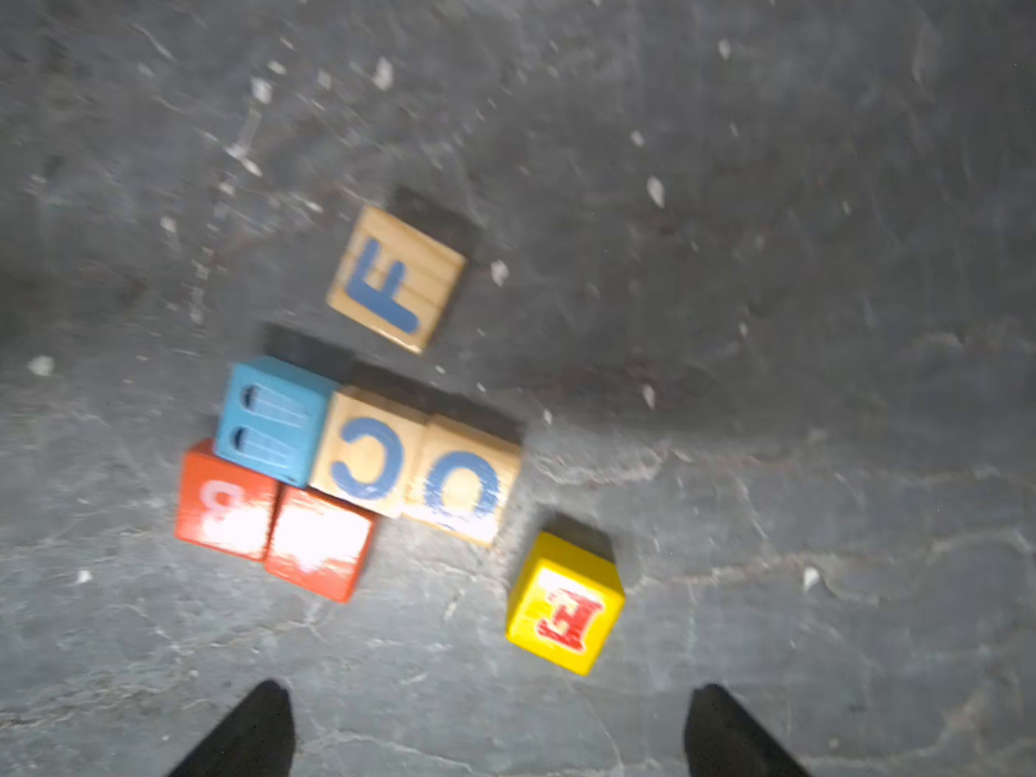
the plain wooden block @ (375,429)_width: 30 millimetres
the yellow block @ (568,589) breadth: 32 millimetres
